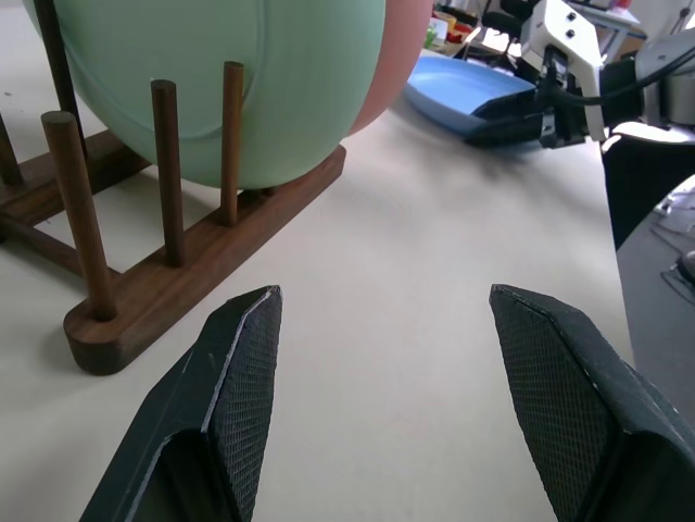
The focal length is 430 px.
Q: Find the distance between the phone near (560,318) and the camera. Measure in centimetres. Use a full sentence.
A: I can't tell, because I don't see any phone.
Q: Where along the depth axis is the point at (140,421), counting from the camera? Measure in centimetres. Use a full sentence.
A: From the viewpoint of this photo, the point at (140,421) is 6.1 centimeters away.
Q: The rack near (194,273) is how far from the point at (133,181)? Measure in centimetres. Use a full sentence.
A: Going straight from the point at (133,181) to the rack near (194,273) covers 10.5 centimeters.
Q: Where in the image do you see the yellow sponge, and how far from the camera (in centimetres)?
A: This image doesn't seem to have a yellow sponge in it.
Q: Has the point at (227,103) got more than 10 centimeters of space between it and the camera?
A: yes
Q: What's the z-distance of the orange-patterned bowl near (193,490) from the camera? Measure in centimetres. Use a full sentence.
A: I can't answer that: there isn't an orange-patterned bowl in the photo.
